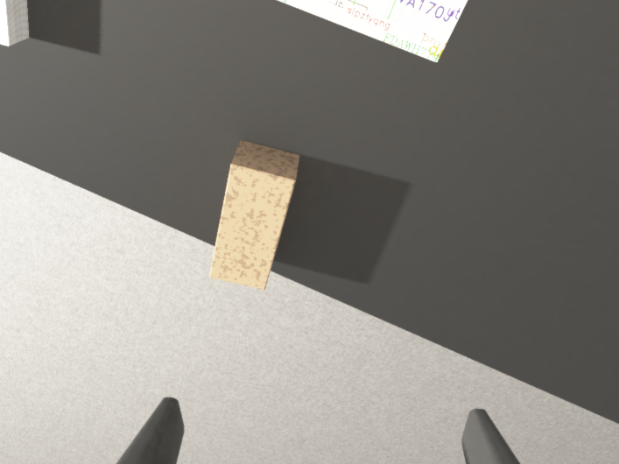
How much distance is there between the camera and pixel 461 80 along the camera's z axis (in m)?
0.28

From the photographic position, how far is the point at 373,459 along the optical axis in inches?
83.69

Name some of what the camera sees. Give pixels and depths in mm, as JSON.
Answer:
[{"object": "box", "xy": [253, 214], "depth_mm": 294}]

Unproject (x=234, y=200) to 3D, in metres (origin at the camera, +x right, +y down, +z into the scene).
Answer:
(-0.045, -0.018, 0.289)

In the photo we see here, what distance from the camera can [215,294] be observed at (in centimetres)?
163.5

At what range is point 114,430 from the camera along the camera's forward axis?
2098 mm

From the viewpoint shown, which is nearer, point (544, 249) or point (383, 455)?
point (544, 249)

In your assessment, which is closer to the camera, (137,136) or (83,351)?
(137,136)

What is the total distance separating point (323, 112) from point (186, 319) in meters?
1.53

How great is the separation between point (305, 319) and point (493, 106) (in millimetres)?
1450

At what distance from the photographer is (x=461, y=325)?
38.5 cm

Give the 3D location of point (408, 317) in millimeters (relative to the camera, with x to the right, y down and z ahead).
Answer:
(78, 67, 383)

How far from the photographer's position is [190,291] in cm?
163.2

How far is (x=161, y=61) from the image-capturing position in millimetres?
281

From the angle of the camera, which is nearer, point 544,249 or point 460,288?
point 544,249

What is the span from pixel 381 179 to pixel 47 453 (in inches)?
98.72

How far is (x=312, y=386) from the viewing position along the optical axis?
187.5cm

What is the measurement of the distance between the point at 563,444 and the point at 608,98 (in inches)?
84.65
